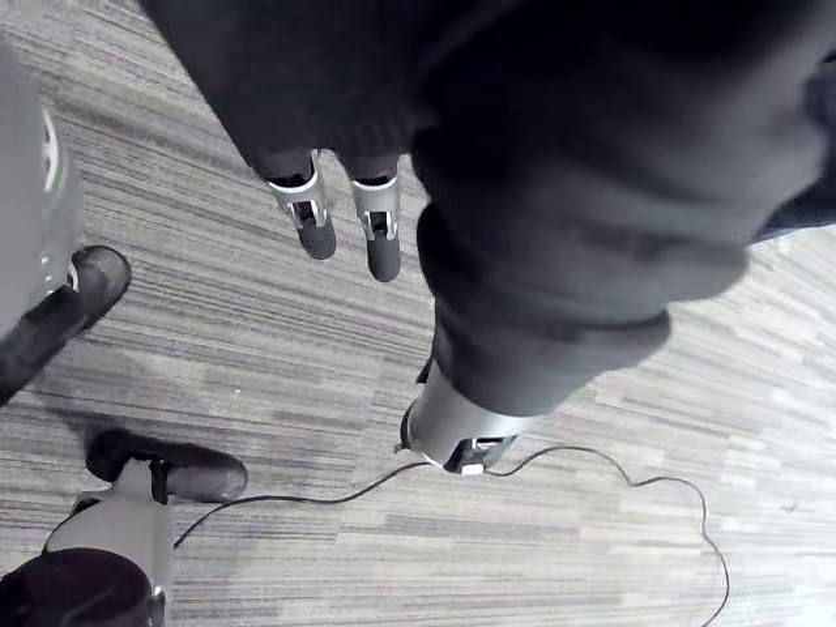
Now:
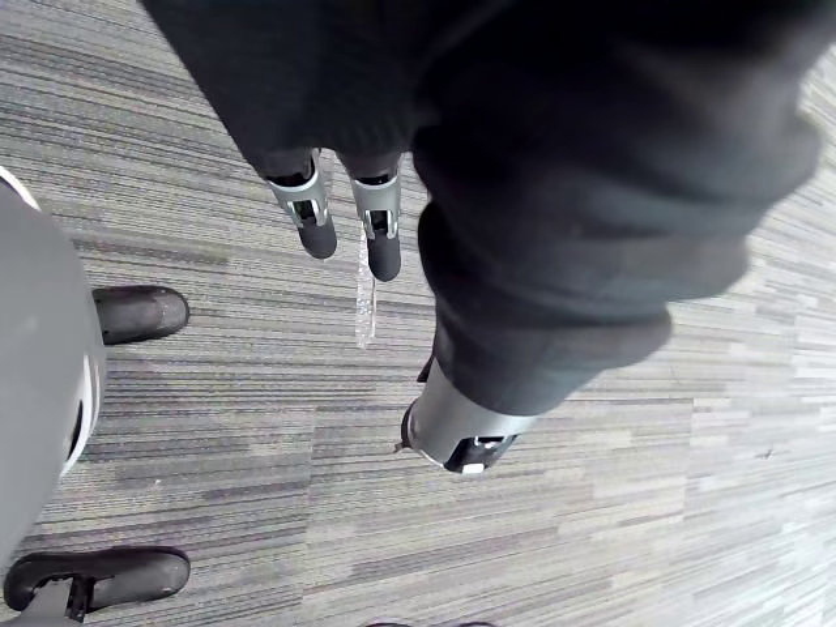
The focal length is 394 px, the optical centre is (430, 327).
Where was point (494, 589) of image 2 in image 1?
[510, 575]
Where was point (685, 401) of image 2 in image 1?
[721, 435]
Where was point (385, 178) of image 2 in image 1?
on the gripper
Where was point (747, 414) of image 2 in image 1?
[778, 463]
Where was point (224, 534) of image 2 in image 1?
[282, 455]
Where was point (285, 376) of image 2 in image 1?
[363, 321]
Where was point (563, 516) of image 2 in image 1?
[586, 520]
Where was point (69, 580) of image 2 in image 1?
[148, 462]
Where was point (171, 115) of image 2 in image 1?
hidden
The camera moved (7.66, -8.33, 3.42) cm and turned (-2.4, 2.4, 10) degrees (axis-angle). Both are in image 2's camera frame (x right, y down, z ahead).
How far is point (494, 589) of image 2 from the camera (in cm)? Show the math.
In image 1: (510, 575)
Lens distortion: small
Without the rotation = (510, 575) rotated by (2.4, -2.4, -10) degrees = (530, 535)
Parallax in y = 535 − 589 = -54 px
Pixels from centre = 535 − 327 = 208 px
Depth = (focal length × move down − pixels from centre × move ahead) ÷ parallax = (394 × (-8.33) − 208 × 3.42) ÷ (-54) = (-3282.02 − 711.36) ÷ (-54) = -3993.38 ÷ (-54) = 74.0 cm
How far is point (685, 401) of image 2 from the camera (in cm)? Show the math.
In image 1: (721, 435)
Lens distortion: small
Without the rotation = (721, 435) rotated by (2.4, -2.4, -10) degrees = (706, 366)
Parallax in y = 366 − 401 = -35 px
Pixels from centre = 366 − 327 = 39 px
Depth = (focal length × move down − pixels from centre × move ahead) ÷ parallax = (394 × (-8.33) − 39 × 3.42) ÷ (-35) = (-3282.02 − 133.38) ÷ (-35) = -3415.4 ÷ (-35) = 97.6 cm
